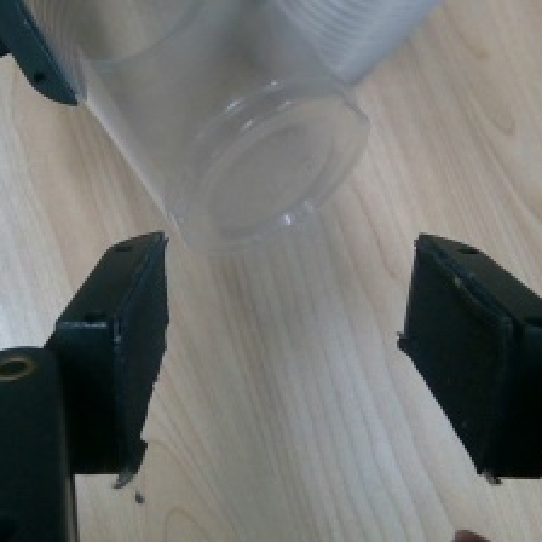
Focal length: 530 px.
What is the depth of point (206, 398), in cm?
22.2
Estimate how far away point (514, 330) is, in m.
0.071
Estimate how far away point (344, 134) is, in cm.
11.4
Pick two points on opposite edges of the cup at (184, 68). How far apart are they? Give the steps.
Real size: about 5.1 cm
Endpoints: (105, 127), (276, 1)
Size in the image = sqrt((276 - 105)^2 + (127 - 1)^2) = 212 px
